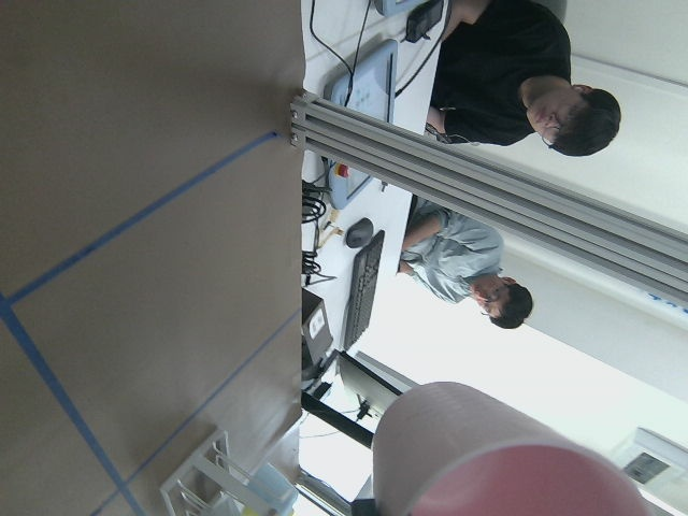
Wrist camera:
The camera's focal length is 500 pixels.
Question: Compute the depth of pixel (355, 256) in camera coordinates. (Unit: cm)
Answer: ~134.3 centimetres.

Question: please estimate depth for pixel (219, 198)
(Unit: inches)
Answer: ~22.9 inches.

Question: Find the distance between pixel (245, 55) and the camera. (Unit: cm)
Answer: ~51.6 centimetres.

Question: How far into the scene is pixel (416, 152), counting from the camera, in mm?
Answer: ~547 millimetres.

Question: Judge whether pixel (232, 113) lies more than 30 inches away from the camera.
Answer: No.

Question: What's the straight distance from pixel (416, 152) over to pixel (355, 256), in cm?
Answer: ~80.5 centimetres.

